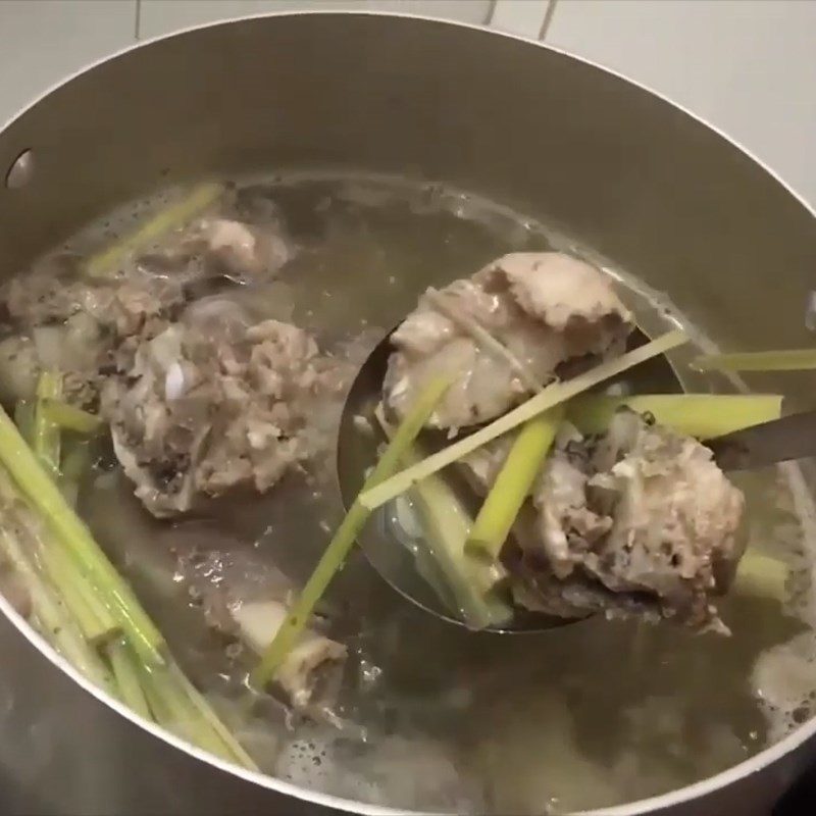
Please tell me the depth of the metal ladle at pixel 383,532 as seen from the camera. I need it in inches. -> Approx. 19.8 inches.
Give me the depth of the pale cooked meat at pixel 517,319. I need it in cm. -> Approx. 49.6 centimetres.
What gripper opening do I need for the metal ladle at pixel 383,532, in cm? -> Approx. 10.4 centimetres.
